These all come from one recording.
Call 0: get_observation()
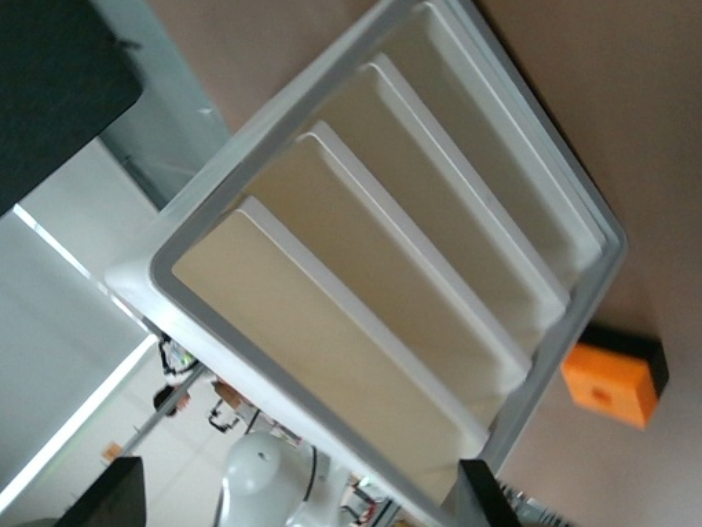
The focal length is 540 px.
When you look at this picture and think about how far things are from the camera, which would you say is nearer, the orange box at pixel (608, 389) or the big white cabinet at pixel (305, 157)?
the big white cabinet
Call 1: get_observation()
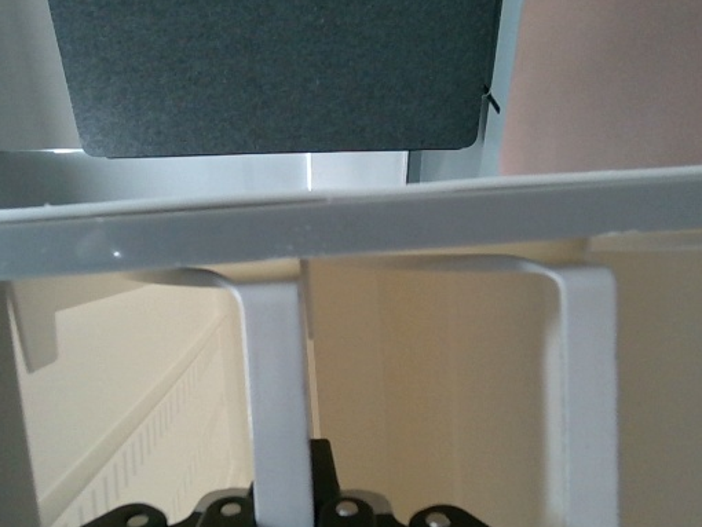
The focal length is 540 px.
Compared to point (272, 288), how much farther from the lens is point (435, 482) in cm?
11.2 cm
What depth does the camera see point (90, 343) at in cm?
16.3 cm
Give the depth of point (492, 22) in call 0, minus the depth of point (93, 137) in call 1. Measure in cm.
-206.0 cm
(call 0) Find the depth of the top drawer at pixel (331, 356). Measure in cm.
33.4 cm
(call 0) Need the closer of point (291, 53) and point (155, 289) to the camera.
point (155, 289)
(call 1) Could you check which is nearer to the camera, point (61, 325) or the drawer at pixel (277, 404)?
the drawer at pixel (277, 404)
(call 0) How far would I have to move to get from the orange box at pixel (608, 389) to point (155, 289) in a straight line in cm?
47.6 cm
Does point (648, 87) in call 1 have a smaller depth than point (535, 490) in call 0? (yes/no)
yes
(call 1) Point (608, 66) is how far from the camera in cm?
38.0 cm
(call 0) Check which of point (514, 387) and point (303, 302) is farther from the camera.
point (514, 387)
